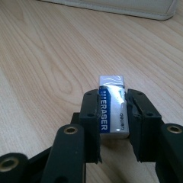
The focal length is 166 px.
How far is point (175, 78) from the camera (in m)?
0.132
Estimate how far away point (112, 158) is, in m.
0.100
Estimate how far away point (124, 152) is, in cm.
10.2
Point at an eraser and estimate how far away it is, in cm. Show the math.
Pixel: (113, 109)
Endpoints: (112, 76), (114, 138)
Span in the image = √((114 − 112)² + (138 − 76)²) = 62 px
Physical span ≈ 3.5 cm
Distance from the camera = focal length × physical span / span in the image = 166 × 3.5 / 62 = 9.4 cm
